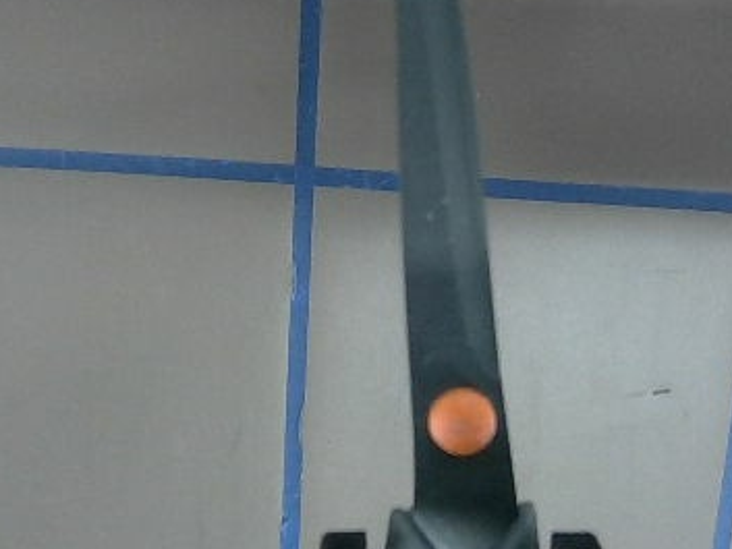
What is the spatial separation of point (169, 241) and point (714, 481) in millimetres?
315

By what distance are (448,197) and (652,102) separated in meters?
0.360

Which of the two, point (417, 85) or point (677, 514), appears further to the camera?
point (677, 514)

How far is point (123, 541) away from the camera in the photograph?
521mm

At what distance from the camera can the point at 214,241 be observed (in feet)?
1.625

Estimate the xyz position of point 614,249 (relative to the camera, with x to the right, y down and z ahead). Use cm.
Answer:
(12.8, -1.3, 49.0)

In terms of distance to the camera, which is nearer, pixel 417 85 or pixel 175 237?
pixel 417 85

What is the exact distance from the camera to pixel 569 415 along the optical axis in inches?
19.81

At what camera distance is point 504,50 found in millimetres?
476

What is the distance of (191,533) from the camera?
51.9cm

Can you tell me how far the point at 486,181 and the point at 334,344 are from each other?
115 millimetres

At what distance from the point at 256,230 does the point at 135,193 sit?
64 mm

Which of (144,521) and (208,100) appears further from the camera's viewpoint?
(144,521)

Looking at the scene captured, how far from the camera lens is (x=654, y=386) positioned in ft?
1.640

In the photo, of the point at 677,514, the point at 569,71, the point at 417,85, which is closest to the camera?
the point at 417,85

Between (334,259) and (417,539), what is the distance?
35.3 centimetres

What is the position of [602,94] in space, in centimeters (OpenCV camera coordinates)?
(11.7, -8.9, 47.8)

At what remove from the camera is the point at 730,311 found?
49.3cm

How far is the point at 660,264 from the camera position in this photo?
1.609ft

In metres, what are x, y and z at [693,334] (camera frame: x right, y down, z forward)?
(0.171, 0.031, 0.495)

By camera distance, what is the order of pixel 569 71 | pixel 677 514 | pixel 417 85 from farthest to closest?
pixel 677 514 → pixel 569 71 → pixel 417 85

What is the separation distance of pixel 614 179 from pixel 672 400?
0.399 feet

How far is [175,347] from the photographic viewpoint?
0.504m
